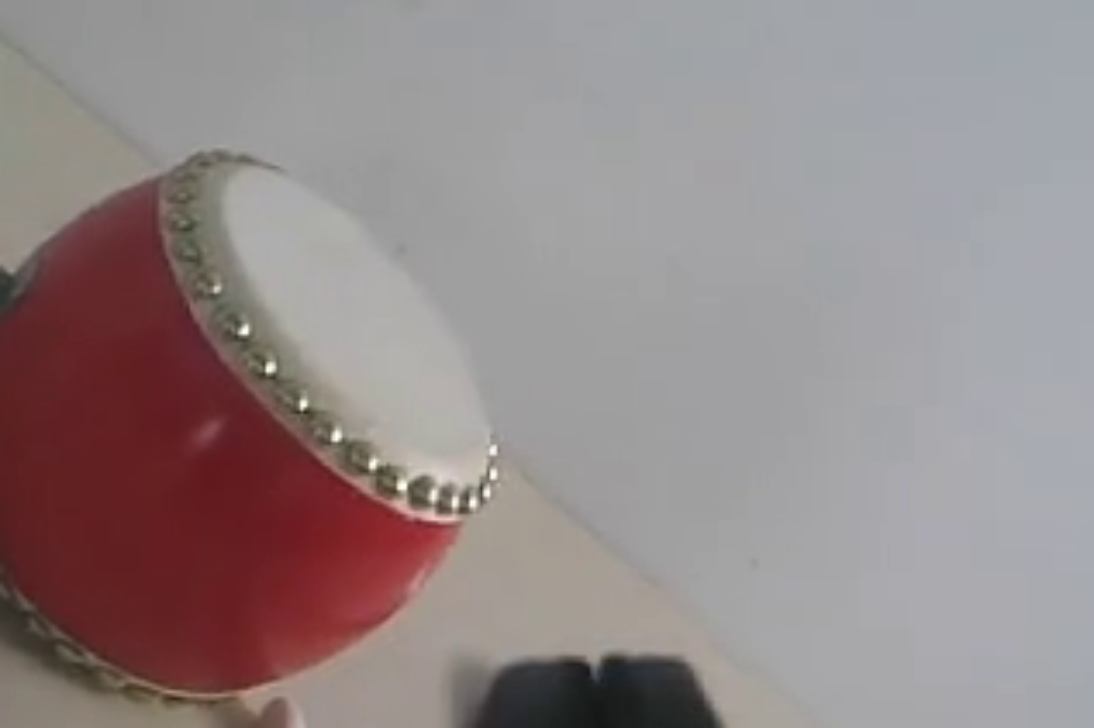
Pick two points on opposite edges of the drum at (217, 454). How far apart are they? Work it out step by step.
Physical size ≈ 13.2 cm
Endpoints: (92, 209), (323, 660)
Size in pixels = √((323 - 92)² + (660 - 209)²) = 507 px
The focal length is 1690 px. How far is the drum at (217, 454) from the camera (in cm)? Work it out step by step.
Distance from the camera = focal length × physical size / size in pixels = 1690 × 13.2 / 507 = 44.0 cm
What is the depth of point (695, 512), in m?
0.811
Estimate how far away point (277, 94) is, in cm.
67.6
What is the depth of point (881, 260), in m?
0.747
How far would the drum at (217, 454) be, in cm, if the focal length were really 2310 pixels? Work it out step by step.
Distance from the camera = focal length × physical size / size in pixels = 2310 × 13.2 / 507 = 60.1 cm
